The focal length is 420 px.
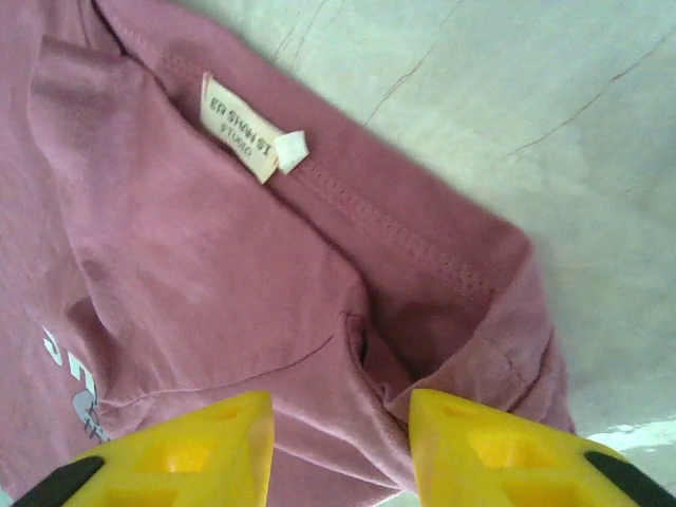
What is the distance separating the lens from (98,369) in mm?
214

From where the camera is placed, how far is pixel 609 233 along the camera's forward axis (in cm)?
9.0

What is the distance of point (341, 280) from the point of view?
121 millimetres

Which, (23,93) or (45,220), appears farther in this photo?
(45,220)

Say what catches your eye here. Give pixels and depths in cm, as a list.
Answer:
- cream sewn label (241,125): 13.1 cm

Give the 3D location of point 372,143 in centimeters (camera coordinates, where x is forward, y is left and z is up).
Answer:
(11.3, -1.1, 3.0)

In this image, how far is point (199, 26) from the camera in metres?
0.13

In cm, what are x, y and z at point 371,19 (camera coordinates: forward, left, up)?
(10.5, -1.0, 6.0)

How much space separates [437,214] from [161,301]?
0.13 m

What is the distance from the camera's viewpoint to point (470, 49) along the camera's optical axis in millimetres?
95

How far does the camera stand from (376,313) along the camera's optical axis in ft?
0.40

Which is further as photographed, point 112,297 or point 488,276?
point 112,297

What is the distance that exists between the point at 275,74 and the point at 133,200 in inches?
3.31

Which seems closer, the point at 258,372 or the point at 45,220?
the point at 258,372

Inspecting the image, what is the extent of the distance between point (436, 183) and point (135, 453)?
0.284 ft

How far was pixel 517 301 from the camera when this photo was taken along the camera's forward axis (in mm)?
96

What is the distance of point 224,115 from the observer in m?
0.13

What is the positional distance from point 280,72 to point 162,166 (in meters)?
0.06
